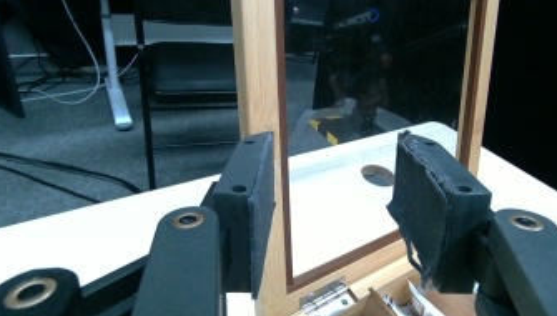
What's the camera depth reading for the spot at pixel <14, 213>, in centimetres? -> 118.6
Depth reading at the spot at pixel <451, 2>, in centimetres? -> 24.1
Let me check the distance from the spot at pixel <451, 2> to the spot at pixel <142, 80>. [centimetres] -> 105.2
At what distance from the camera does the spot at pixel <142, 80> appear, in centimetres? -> 113.5
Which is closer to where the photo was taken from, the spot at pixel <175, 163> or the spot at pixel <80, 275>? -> spot at pixel <80, 275>
